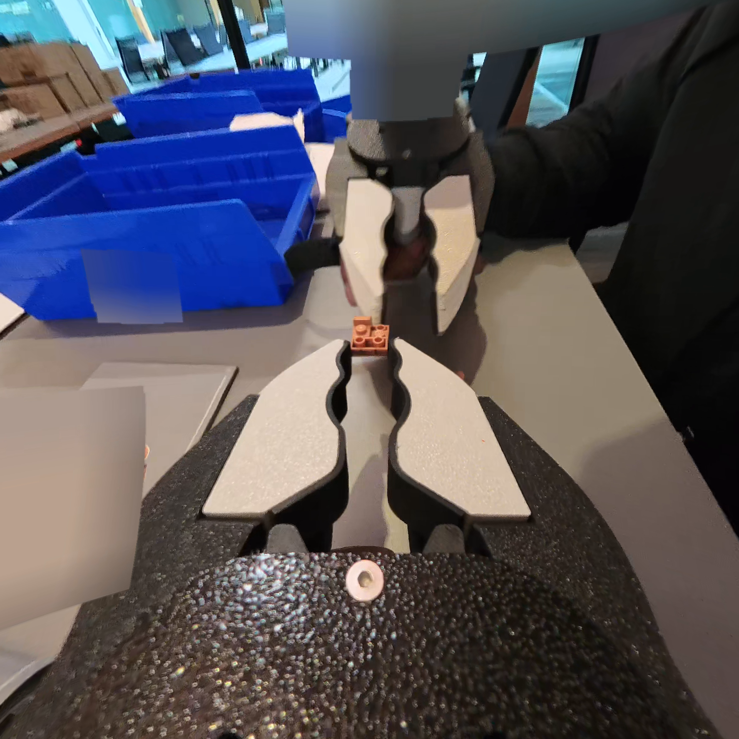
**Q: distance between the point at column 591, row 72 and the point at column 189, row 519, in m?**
0.974 metres

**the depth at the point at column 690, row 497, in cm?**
16.4 centimetres

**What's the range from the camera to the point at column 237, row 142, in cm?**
36.1 centimetres

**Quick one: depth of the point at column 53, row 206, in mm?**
346 millimetres

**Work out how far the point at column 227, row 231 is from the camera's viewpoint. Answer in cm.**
23.5 centimetres

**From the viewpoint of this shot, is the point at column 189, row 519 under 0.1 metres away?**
Yep

